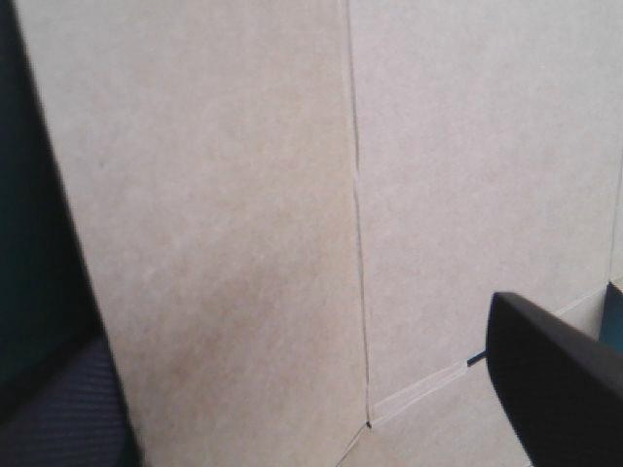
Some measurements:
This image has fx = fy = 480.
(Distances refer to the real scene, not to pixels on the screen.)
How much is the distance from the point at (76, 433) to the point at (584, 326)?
about 11.7 in
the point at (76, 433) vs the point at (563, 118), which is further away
the point at (563, 118)
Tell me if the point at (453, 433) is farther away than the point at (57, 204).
yes
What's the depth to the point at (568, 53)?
about 8.8 in
